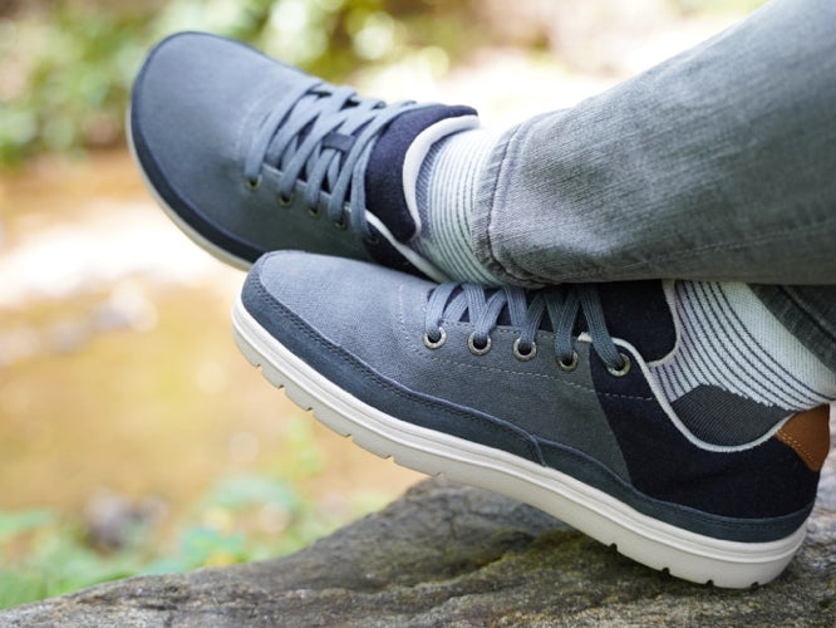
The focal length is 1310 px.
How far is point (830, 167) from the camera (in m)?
0.490
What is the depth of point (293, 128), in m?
0.704
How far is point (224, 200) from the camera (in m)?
0.711
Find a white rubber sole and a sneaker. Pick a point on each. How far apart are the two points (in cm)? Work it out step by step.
White rubber sole: pixel (514, 475), depth ~ 62.4 cm
Sneaker: pixel (540, 407), depth ~ 60.8 cm
Difference in the image plane ~ 3.6 cm
Depth difference = 62.4 - 60.8 = 1.6 cm
Distance = sqrt(difference in the image plane**2 + depth difference**2) = sqrt(3.6**2 + 1.6**2) = 3.9 cm
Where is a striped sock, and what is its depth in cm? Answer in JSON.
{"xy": [739, 352], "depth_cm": 57.1}
